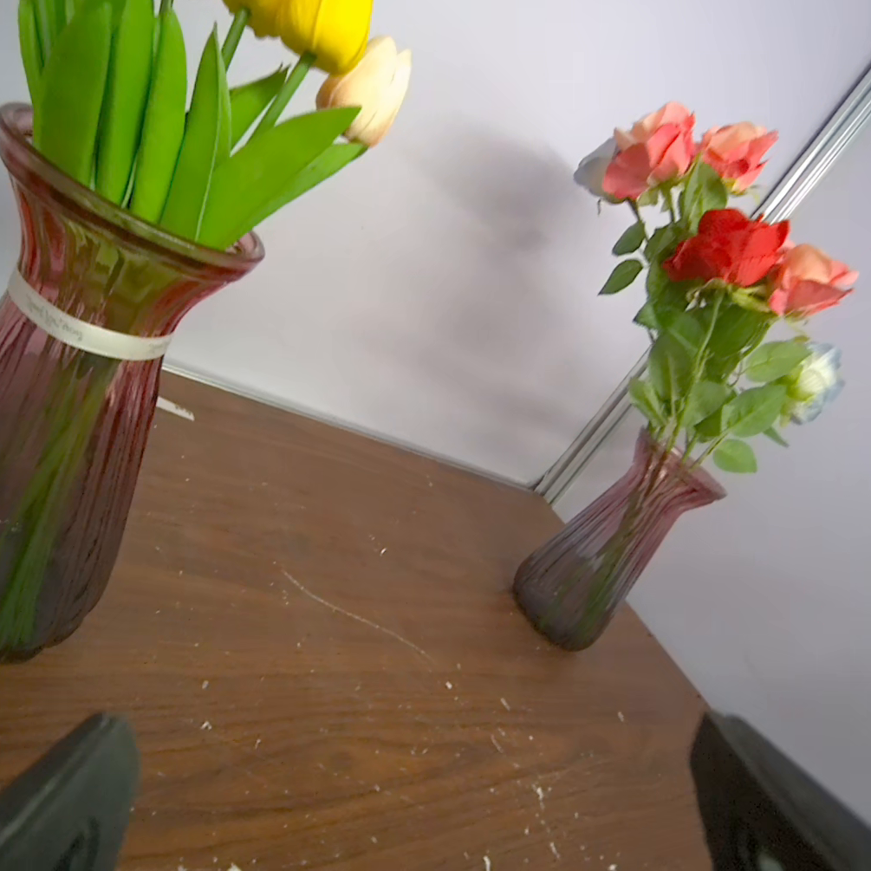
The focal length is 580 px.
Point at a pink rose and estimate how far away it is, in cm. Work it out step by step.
Location: (732, 146)
Opposite edges: (703, 138), (762, 166)
Size in pixels = √((762 - 703)² + (166 - 138)²) = 65 px
Real size ≈ 5.6 cm
Depth = focal length · real size / size in pixels = 580 · 5.6 / 65 = 50.0 cm
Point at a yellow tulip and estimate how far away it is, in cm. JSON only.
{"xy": [322, 20], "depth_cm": 21.1}
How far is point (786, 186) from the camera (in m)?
0.840
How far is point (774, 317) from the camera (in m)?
0.490
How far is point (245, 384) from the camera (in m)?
0.656
